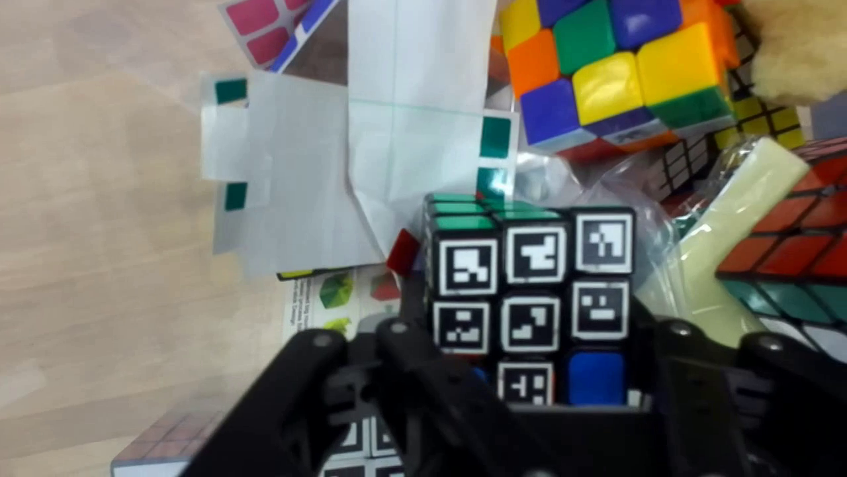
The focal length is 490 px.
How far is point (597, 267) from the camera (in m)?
0.132
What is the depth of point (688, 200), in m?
0.167
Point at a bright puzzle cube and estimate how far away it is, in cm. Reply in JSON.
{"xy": [531, 265], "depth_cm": 13.0}
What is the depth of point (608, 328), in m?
0.133
